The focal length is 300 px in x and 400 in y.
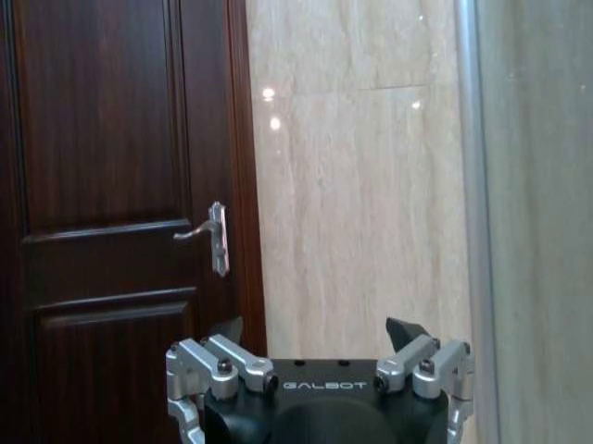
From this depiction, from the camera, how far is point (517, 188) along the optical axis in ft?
2.290

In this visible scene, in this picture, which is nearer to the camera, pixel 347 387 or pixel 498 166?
pixel 347 387

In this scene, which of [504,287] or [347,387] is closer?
[347,387]

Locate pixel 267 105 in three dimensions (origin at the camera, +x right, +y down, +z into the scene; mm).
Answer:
(-78, -219, 712)

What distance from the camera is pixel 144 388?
2.637ft

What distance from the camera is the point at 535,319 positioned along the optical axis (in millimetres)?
698

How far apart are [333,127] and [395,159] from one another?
0.524ft

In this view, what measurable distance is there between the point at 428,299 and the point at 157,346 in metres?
0.702

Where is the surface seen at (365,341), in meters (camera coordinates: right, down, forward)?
(0.154, 0.201, 0.714)

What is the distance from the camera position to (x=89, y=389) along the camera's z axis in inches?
31.47

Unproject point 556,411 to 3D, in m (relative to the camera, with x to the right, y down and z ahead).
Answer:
(0.602, 0.322, 0.706)

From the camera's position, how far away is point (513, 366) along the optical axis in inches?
27.23

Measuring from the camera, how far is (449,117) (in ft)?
2.381

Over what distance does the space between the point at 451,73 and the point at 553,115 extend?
0.240 metres

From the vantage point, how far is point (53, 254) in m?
0.789

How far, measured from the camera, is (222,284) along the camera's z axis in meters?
0.806

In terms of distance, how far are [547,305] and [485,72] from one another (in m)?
0.433

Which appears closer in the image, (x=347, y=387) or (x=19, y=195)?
(x=347, y=387)

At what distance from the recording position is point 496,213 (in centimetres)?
68.0

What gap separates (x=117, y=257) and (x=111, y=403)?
29.6 cm

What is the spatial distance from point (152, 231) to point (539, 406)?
1010 mm
